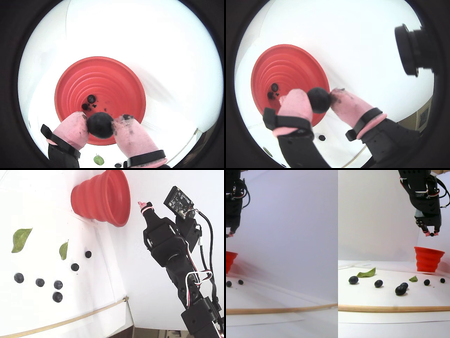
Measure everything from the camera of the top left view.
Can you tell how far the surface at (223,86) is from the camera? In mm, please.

136 millimetres

